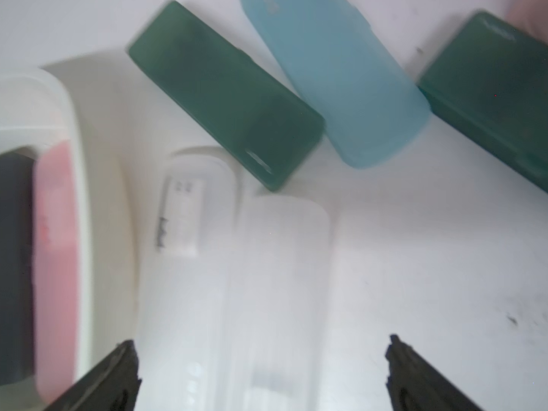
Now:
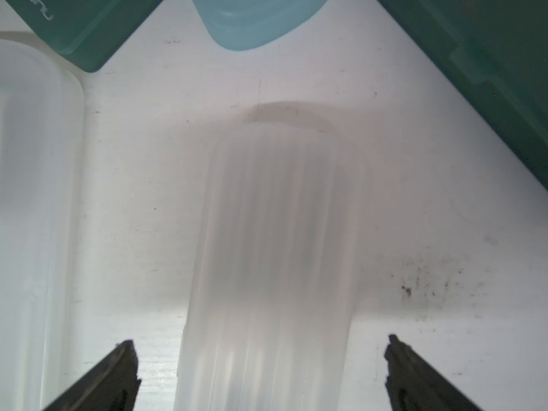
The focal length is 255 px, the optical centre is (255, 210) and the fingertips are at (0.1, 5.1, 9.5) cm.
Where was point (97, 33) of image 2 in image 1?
[286, 173]
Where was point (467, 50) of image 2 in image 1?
[525, 157]
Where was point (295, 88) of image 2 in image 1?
[405, 188]
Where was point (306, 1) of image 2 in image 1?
[410, 134]
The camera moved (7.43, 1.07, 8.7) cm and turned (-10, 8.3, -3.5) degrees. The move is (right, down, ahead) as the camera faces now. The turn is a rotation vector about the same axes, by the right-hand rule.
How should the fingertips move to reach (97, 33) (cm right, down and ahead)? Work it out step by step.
Match in image 1: (286, 173)
Lens distortion: small
Corrected for the turn = (286, 173) rotated by (10, -8.3, 3.5) degrees = (253, 127)
Parallax in x = 253 - 97 = 156 px
Pixels from centre = 253 - 255 = -2 px
Depth = (focal length * move right - pixels from centre * move ahead) / parallax = (255 * 7.43 - (-2) * 8.7) / 156 = (1894.65 - (-17.4)) / 156 = 1912.05 / 156 = 12.3 cm
Right of the camera: about -7.7 cm
Down from the camera: about -8.0 cm
From the fingertips = (right, down, depth) - fingertips = (-7.7, -8.0, 12.3) - (0.1, 5.1, 9.5) = (-7.8, -13.1, 2.8) cm
Between the fingers? no
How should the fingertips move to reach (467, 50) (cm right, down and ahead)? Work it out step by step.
Match in image 1: (525, 157)
Lens distortion: small
Corrected for the turn = (525, 157) rotated by (10, -8.3, 3.5) degrees = (470, 133)
Parallax in y = 133 - 50 = 83 px
Pixels from centre = 133 - 210 = -77 px
Depth = (focal length * move down - pixels from centre * move ahead) / parallax = (255 * 1.07 - (-77) * 8.7) / 83 = (272.85 - (-669.9)) / 83 = 942.75 / 83 = 11.4 cm
Right of the camera: about 9.5 cm
Down from the camera: about -6.7 cm
From the fingertips = (right, down, depth) - fingertips = (9.5, -6.7, 11.4) - (0.1, 5.1, 9.5) = (9.4, -11.8, 1.9) cm
Between the fingers? no
